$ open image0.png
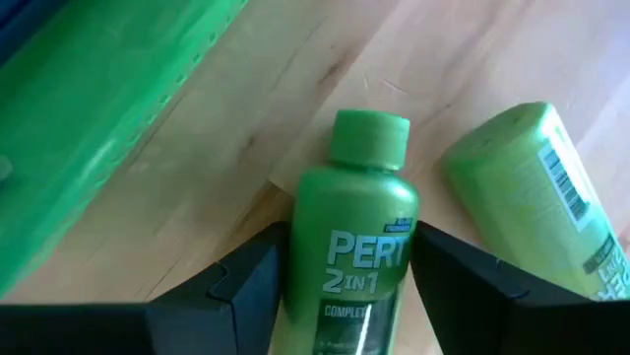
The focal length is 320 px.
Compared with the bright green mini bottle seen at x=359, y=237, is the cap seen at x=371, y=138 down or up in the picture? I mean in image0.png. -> Up.
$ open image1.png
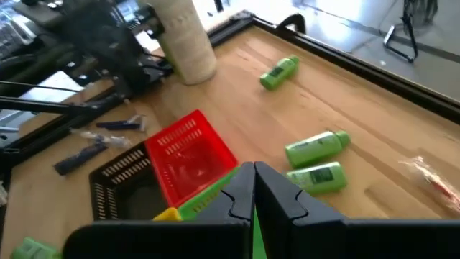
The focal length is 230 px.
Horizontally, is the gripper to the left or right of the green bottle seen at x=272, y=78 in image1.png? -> Left.
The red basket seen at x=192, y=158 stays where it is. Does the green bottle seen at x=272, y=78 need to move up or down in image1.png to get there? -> Down.
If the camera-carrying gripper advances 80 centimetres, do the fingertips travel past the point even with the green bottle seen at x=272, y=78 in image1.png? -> Yes.
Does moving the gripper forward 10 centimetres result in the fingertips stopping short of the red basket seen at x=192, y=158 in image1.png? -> Yes.
